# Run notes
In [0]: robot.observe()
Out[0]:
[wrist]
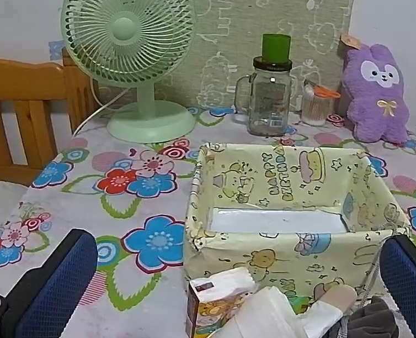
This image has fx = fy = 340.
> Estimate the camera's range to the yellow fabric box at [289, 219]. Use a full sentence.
The photo places the yellow fabric box at [289, 219] at a depth of 16.0 in.
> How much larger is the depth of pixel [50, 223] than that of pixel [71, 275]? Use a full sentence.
The difference in camera distance, pixel [50, 223] minus pixel [71, 275], is 12.1 in.
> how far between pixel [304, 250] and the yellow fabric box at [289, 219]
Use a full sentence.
Measured in 3D, the distance from pixel [304, 250] to the yellow fabric box at [289, 219] is 5.9 in.
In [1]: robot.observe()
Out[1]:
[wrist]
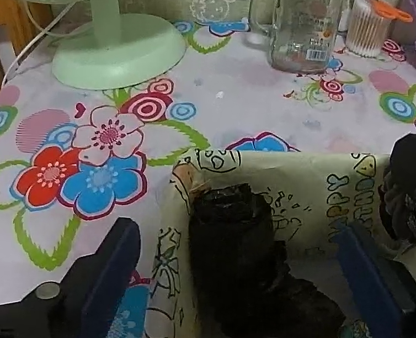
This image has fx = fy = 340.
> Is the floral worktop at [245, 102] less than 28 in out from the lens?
Yes
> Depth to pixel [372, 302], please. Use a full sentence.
Looking through the camera, pixel [372, 302] is about 3.4 in away.
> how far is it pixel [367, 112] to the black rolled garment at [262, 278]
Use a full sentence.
distance from pixel [367, 112] to the black rolled garment at [262, 278] is roughly 10.1 in
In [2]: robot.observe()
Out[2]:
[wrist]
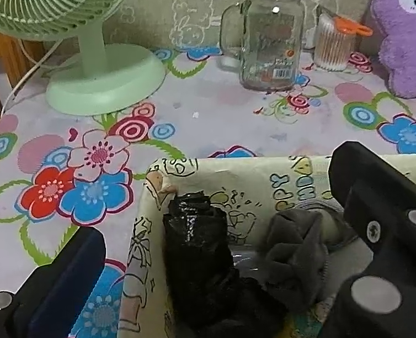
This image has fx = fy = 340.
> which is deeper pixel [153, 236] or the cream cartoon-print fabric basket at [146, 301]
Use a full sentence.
Given pixel [153, 236] and the cream cartoon-print fabric basket at [146, 301], the farther one from the lens is pixel [153, 236].
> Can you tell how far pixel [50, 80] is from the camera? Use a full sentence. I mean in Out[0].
Relative to the camera, pixel [50, 80] sits at a depth of 27.7 in.
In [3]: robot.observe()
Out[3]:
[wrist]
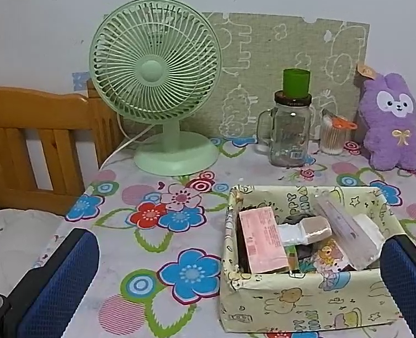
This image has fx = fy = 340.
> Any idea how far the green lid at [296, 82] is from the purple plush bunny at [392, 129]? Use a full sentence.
The segment joining the green lid at [296, 82] and the purple plush bunny at [392, 129] has a length of 9.0 in.
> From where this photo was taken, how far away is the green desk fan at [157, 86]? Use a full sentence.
As far as I can tell, the green desk fan at [157, 86] is 20.3 in from the camera.
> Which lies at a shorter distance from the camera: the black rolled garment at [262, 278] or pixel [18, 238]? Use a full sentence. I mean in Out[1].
Of the black rolled garment at [262, 278] and pixel [18, 238], nearest the camera position is the black rolled garment at [262, 278].
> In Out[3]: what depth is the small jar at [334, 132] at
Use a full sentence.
In camera coordinates, the small jar at [334, 132] has a depth of 26.7 in.
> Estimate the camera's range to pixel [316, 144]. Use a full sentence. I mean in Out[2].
Relative to the camera, pixel [316, 144] sits at a depth of 13.8 in.
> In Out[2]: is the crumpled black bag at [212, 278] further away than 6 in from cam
Yes
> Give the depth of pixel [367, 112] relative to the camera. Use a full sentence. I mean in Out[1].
The camera sees pixel [367, 112] at a depth of 13.0 in.
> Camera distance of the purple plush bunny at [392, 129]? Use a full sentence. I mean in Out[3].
In camera coordinates, the purple plush bunny at [392, 129] has a depth of 24.2 in.
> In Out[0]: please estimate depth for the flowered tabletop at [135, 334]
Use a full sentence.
The z-distance from the camera to the flowered tabletop at [135, 334] is 11.0 in.
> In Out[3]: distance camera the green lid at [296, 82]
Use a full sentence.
Seen from the camera, the green lid at [296, 82] lies at a depth of 23.3 in.
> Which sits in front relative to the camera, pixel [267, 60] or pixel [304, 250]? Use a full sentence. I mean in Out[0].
Pixel [267, 60] and pixel [304, 250] differ in depth, and the closer of them is pixel [304, 250].
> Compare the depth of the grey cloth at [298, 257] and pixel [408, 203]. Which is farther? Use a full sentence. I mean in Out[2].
Of the two, the grey cloth at [298, 257] and pixel [408, 203], the farther is the grey cloth at [298, 257].
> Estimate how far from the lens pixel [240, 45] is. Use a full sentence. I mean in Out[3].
Pixel [240, 45] appears at a camera distance of 27.3 in.
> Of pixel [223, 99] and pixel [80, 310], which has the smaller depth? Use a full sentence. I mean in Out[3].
Out of pixel [223, 99] and pixel [80, 310], closest to the camera is pixel [80, 310].
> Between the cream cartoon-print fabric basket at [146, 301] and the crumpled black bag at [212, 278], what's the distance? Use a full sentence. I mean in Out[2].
The crumpled black bag at [212, 278] lies at a distance from the cream cartoon-print fabric basket at [146, 301] of about 2.0 in.
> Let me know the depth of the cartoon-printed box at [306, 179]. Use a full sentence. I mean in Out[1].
The distance between the lens and the cartoon-printed box at [306, 179] is 6.1 in.
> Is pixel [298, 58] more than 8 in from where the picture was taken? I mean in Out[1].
Yes
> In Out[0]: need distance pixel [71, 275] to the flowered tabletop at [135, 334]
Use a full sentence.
Pixel [71, 275] and the flowered tabletop at [135, 334] sit about 8.8 in from each other.
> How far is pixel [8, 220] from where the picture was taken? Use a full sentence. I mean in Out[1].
The estimated depth of pixel [8, 220] from the camera is 9.4 in.
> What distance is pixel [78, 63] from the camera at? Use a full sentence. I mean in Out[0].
From the lens, pixel [78, 63] is about 20.1 in away.
